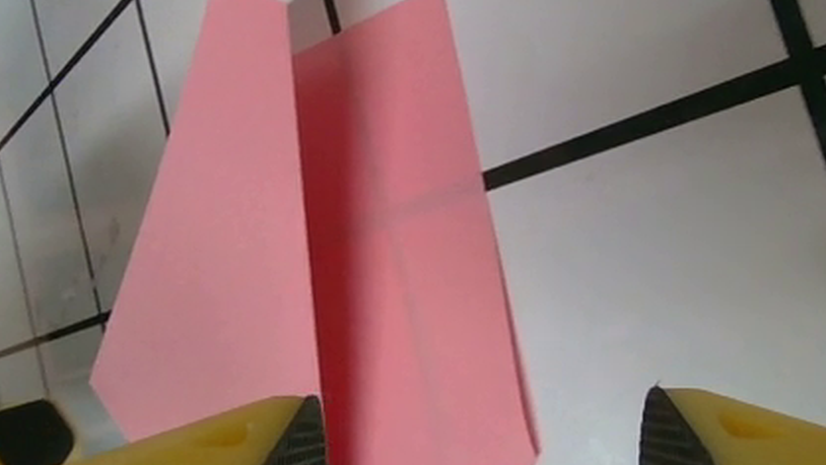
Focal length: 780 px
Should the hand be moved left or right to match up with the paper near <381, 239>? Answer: My answer: left.
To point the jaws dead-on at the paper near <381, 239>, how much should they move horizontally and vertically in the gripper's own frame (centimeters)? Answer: Go 2.2 cm to the left and 2.8 cm down.
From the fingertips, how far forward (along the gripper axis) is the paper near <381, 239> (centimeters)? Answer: 8.4 cm in the pointing direction.
